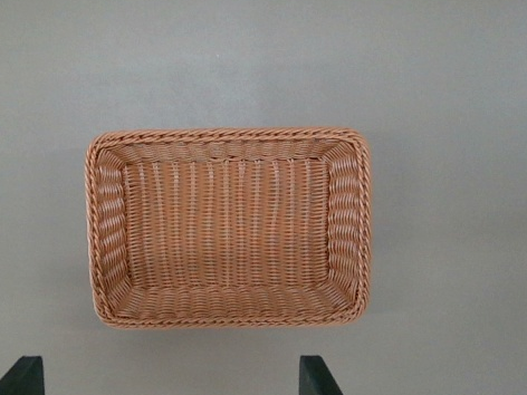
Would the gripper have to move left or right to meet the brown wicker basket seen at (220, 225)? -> right
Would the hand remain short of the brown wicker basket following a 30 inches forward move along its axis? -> no
